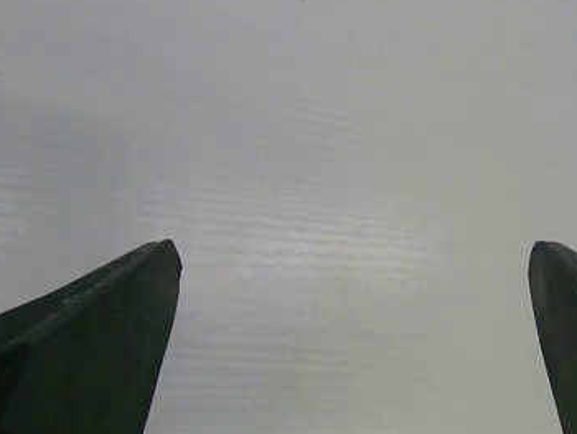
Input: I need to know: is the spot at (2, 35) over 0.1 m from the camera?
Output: Yes
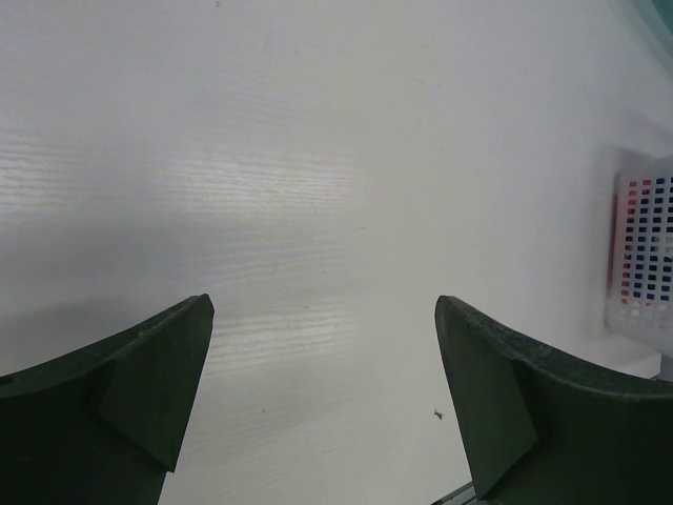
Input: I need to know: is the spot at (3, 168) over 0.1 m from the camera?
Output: Yes
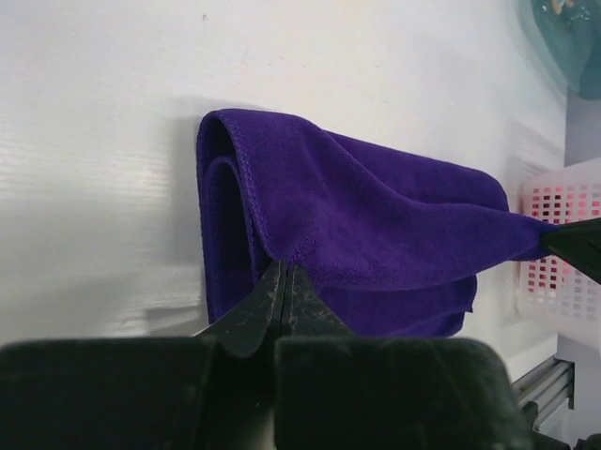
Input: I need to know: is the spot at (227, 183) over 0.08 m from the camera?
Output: Yes
